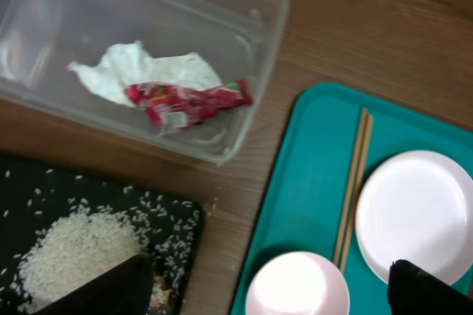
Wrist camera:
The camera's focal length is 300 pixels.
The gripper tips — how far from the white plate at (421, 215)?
375 mm
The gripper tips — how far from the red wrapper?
265 mm
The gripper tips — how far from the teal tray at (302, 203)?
295 mm
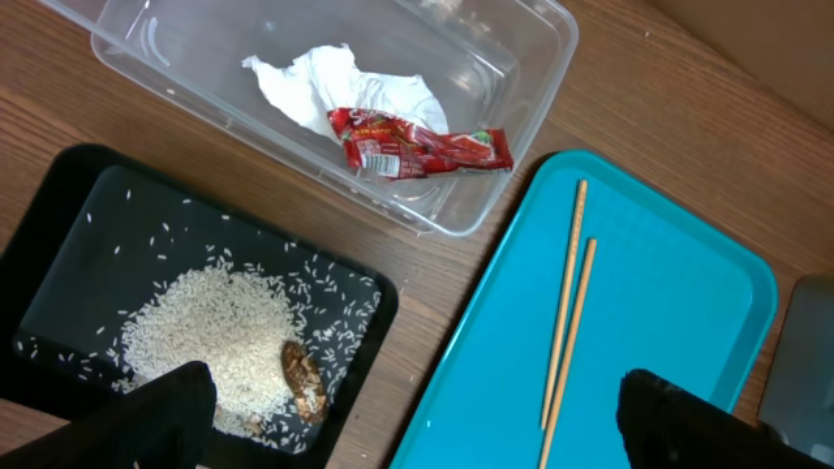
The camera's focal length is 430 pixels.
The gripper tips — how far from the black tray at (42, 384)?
373 mm
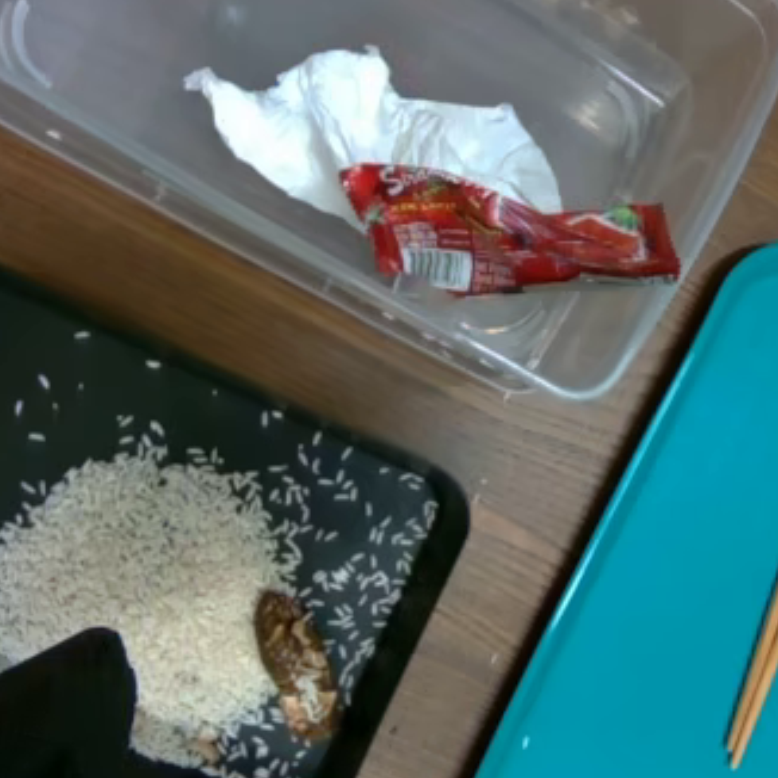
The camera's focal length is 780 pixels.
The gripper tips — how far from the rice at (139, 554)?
302 mm
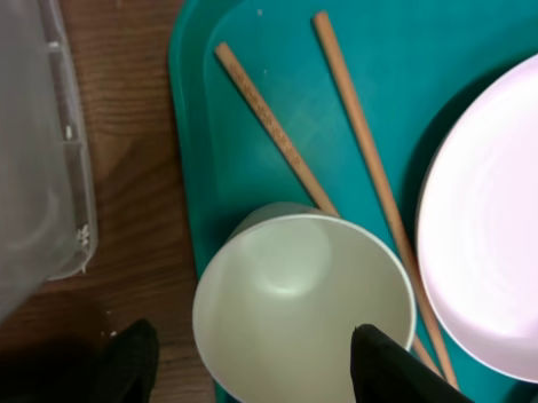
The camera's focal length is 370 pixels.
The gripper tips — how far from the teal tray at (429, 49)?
179 mm
